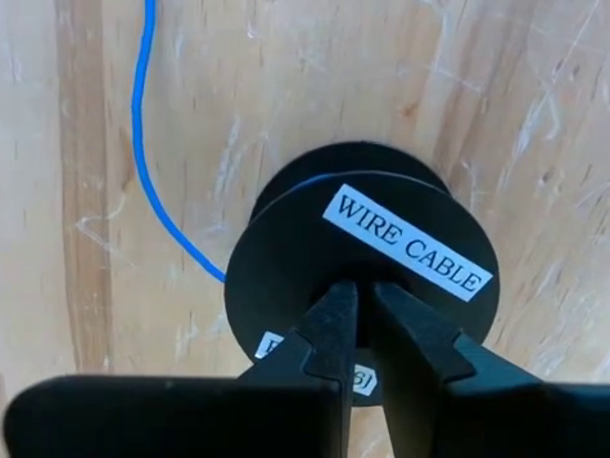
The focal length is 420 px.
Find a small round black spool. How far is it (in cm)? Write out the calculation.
Position in the image: (297, 252)
Edges: (231, 257), (486, 235)
Apparent size = √((486 - 231)² + (257 - 235)²) = 256 px
Physical size ≈ 6.3 cm
Depth = focal length · physical size / apparent size = 420 · 6.3 / 256 = 10.3 cm
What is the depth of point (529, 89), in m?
0.112
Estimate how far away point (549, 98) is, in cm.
11.3
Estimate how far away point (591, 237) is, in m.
0.128
